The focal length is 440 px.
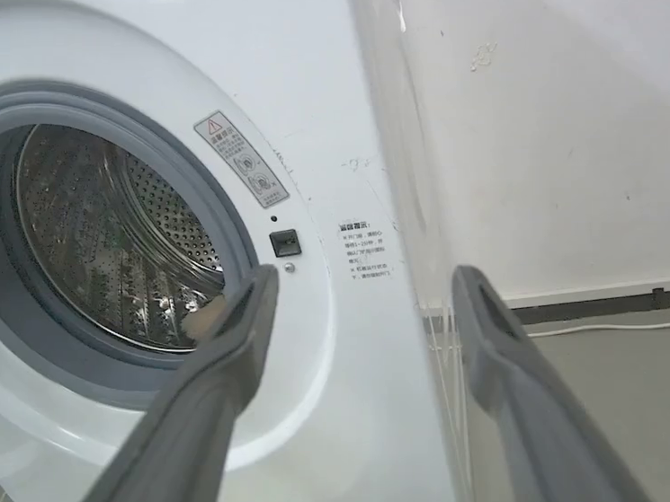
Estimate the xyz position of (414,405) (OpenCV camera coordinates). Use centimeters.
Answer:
(6.8, 13.3, 37.6)

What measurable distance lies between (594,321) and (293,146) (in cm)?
80.6

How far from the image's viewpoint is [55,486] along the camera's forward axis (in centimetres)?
56.1

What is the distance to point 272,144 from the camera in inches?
11.94

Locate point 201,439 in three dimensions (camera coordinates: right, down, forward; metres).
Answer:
(-0.021, 0.029, 0.067)

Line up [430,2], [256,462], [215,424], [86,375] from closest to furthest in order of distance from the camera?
[215,424], [256,462], [86,375], [430,2]

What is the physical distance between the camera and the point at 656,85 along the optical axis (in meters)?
0.680

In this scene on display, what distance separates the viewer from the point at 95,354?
534mm

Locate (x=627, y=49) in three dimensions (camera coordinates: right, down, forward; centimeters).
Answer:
(46.4, -32.1, 66.8)

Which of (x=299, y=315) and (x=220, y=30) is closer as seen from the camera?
(x=220, y=30)

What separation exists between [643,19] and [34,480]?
3.570ft

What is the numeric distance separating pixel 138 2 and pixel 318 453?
402 millimetres

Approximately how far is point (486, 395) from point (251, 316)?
0.164 ft

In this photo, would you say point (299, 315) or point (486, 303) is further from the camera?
point (299, 315)

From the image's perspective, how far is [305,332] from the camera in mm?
389

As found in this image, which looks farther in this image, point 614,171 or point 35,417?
point 614,171

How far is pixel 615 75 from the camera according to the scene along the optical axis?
2.254ft

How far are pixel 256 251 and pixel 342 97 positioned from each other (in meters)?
0.149

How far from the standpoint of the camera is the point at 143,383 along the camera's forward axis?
49.3cm

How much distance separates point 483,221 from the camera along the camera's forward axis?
2.744ft

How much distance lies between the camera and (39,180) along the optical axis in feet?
1.697

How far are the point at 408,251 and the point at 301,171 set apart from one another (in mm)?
96

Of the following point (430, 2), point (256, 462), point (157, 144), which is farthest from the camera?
point (430, 2)
